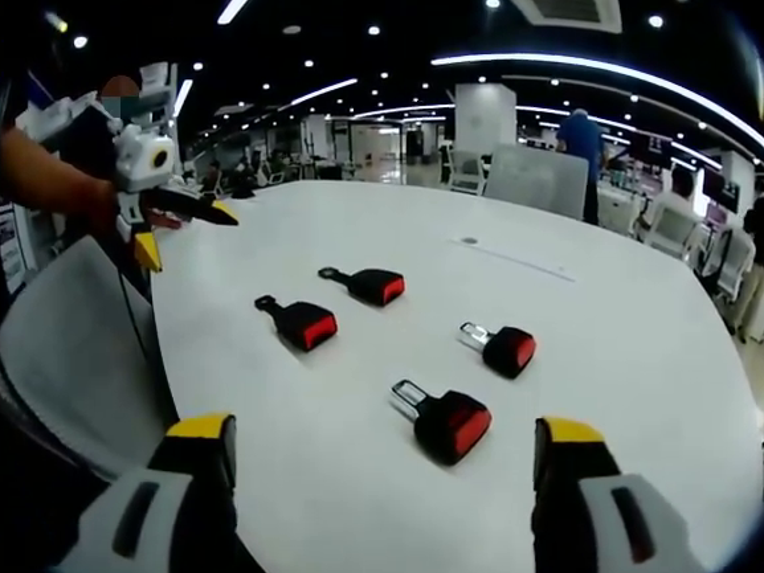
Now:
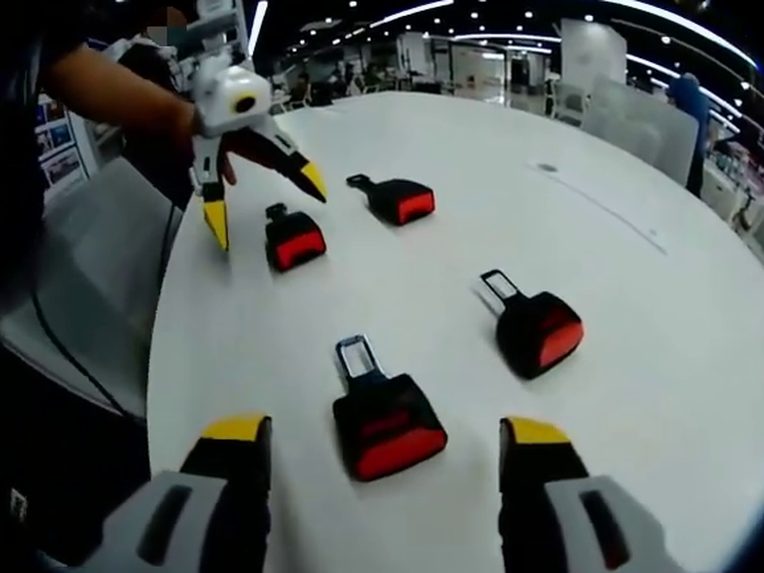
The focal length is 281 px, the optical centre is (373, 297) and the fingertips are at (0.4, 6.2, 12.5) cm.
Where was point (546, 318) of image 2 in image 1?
[512, 339]
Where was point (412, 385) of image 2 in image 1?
[460, 394]
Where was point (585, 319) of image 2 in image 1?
[533, 339]
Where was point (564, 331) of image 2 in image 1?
[525, 345]
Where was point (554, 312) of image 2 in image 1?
[515, 336]
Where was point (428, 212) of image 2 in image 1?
[400, 292]
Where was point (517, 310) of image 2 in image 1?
[492, 341]
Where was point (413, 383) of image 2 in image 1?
[459, 393]
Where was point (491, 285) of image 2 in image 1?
[468, 332]
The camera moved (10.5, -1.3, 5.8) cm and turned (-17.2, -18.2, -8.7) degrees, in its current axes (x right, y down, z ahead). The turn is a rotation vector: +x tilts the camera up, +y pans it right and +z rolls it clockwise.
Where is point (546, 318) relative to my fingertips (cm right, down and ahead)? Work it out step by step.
In image 1: (512, 339)
Lens distortion: significant, but it mostly cancels in the depth
Corrected for the turn = (512, 339) rotated by (17.2, 18.2, 8.7) degrees = (642, 287)
Parallax in x = 642 - 546 = 96 px
Pixels from centre = 642 - 373 = 269 px
Depth = (focal length * move right - pixels from centre * move ahead) / parallax = (281 * 10.5 - 269 * 5.8) / 96 = (2950.5 - 1560.2) / 96 = 1390.3 / 96 = 14.5 cm
Right of the camera ≈ 10.3 cm
Down from the camera ≈ 1.2 cm
From the fingertips = (right, down, depth) - fingertips = (10.3, 1.2, 14.5) - (0.4, 6.2, 12.5) = (9.9, -5.0, 2.0) cm
Between the fingers? no
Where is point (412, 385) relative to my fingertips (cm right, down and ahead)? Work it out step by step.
In image 1: (460, 394)
Lens distortion: small
Corrected for the turn = (460, 394) rotated by (17.2, 18.2, 8.7) degrees = (551, 333)
Parallax in x = 551 - 412 = 139 px
Pixels from centre = 551 - 373 = 178 px
Depth = (focal length * move right - pixels from centre * move ahead) / parallax = (281 * 10.5 - 178 * 5.8) / 139 = (2950.5 - 1032.4) / 139 = 1918.1 / 139 = 13.8 cm
Right of the camera ≈ 2.0 cm
Down from the camera ≈ 4.5 cm
From the fingertips = (right, down, depth) - fingertips = (2.0, 4.5, 13.8) - (0.4, 6.2, 12.5) = (1.6, -1.7, 1.3) cm
Between the fingers? maybe
